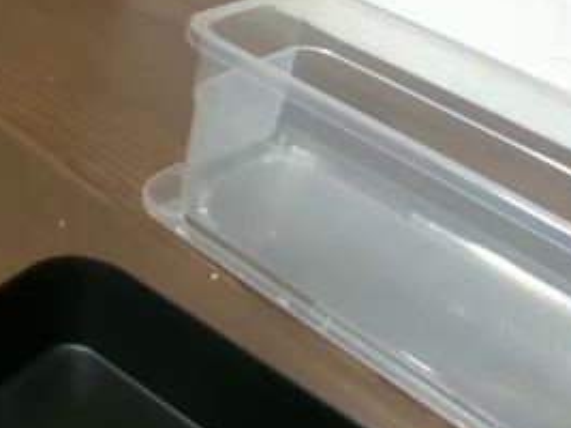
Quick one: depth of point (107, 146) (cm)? 39.6 cm.
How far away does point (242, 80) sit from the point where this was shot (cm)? 29.9 cm.
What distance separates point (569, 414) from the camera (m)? 0.300 m.
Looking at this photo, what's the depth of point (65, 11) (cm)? 52.7 cm.
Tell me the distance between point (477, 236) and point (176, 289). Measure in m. 0.132 m.
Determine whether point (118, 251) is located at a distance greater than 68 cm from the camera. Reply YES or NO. NO.
